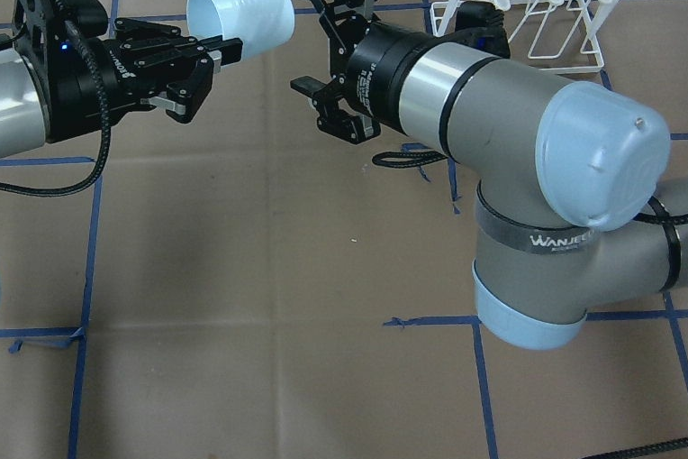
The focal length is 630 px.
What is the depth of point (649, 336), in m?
0.76
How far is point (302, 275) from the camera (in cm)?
80.9
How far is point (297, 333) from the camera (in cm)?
78.0
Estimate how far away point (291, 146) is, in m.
0.88
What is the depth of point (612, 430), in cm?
71.9
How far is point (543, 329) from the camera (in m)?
0.43
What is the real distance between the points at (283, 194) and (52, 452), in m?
0.42
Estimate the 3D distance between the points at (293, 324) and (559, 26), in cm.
59.1
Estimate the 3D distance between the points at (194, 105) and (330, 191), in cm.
39.1
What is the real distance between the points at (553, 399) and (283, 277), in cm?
34.7
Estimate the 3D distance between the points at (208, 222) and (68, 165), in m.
0.22
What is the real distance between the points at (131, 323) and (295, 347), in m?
0.21
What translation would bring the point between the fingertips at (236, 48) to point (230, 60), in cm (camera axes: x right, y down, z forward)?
-0.4, 1.3, -1.2
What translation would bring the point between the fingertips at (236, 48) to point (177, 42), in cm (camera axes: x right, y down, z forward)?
-4.9, 0.0, -2.8
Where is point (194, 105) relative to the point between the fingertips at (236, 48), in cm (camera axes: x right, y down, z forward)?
-3.2, 5.7, -6.2
